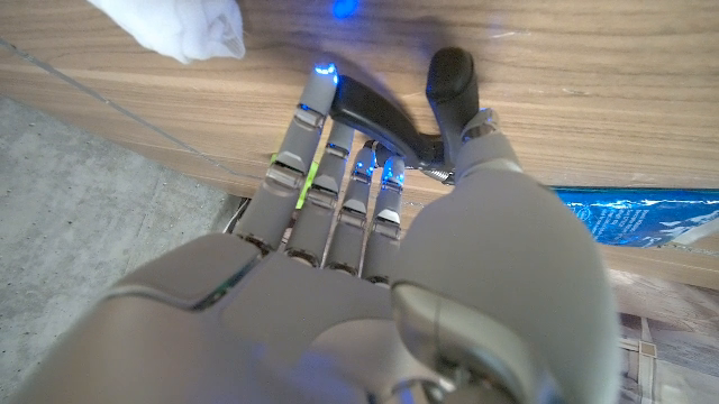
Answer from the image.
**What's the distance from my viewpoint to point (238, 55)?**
Around 13.2 centimetres

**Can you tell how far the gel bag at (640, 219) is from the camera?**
Around 22.1 centimetres

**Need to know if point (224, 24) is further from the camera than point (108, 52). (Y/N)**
N

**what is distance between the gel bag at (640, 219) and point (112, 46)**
Around 44.7 centimetres

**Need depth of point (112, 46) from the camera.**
Around 18.3 centimetres

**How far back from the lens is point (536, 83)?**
Around 13.0 centimetres

